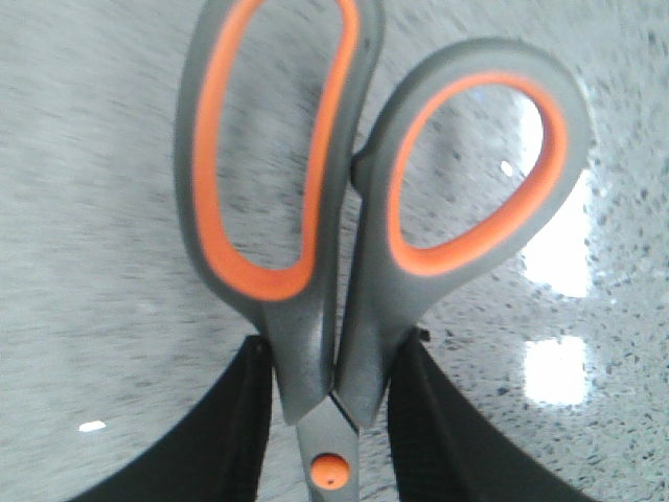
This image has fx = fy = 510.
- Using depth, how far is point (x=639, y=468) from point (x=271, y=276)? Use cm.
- Point (x=639, y=468) and point (x=271, y=276) are 14.8 centimeters apart.
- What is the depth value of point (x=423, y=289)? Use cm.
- In camera coordinates, point (x=423, y=289) has a depth of 10.5 centimeters.
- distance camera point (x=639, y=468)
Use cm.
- Relative to the camera, point (x=639, y=468) sits at a depth of 17.2 centimeters.
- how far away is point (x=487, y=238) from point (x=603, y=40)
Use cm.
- The 3D distance between point (x=603, y=40) and point (x=487, y=238) comes to 9.7 centimeters.
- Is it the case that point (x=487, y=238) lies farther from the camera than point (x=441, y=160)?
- No
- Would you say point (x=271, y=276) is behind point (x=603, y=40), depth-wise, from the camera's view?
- No
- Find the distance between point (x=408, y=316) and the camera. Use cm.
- The distance between the lens and point (x=408, y=316) is 10.6 centimeters.
